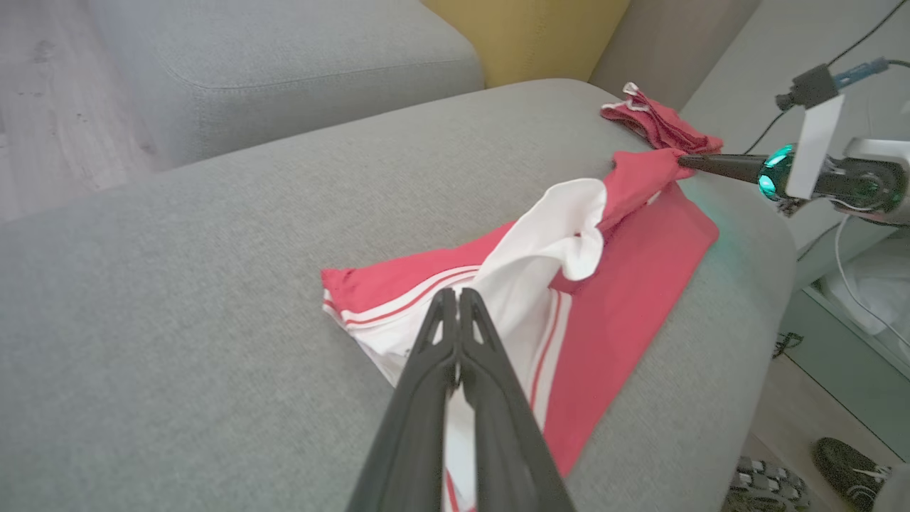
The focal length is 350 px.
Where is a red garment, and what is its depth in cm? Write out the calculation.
Location: (652, 119)
Edges: (651, 143), (673, 109)
Apparent size = sqrt((673 - 651)**2 + (143 - 109)**2) = 40 px
Physical size ~ 5.4 cm
Depth = focal length * physical size / apparent size = 350 * 5.4 / 40 = 47.3 cm
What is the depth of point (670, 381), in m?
0.275
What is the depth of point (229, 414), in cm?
18.1
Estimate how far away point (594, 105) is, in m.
0.555
